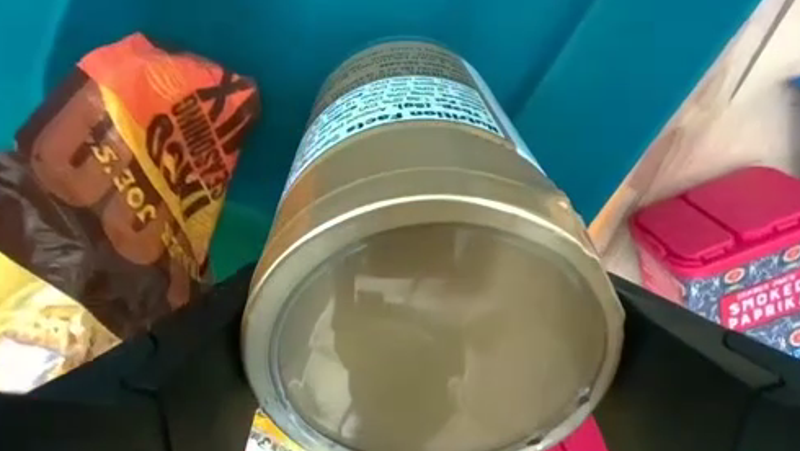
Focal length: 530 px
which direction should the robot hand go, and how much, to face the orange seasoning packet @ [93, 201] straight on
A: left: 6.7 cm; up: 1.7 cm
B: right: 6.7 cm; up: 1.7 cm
A

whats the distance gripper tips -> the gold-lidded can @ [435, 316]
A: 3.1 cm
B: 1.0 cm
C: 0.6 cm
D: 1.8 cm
A

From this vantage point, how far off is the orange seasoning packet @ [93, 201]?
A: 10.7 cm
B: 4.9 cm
A

